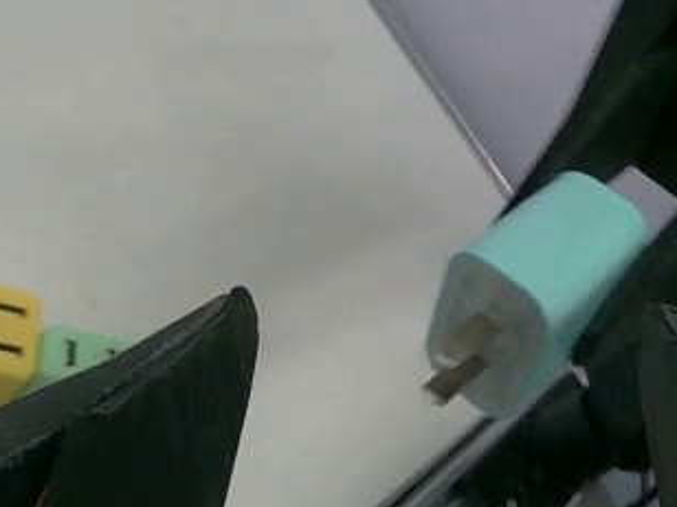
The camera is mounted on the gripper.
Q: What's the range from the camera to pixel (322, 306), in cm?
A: 59.2 centimeters
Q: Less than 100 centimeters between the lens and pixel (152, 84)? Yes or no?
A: yes
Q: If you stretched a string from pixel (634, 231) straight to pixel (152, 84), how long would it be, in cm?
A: 47.2 centimeters
